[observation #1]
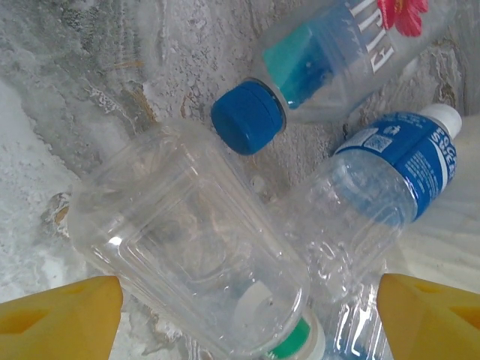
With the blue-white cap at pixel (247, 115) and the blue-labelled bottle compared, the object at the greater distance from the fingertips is the blue-labelled bottle.
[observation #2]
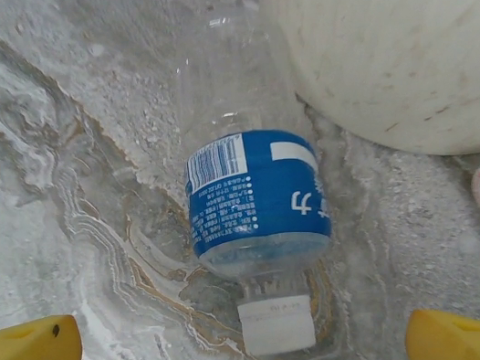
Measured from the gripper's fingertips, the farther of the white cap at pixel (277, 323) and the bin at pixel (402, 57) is the bin.
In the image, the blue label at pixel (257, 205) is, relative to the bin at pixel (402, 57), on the left.
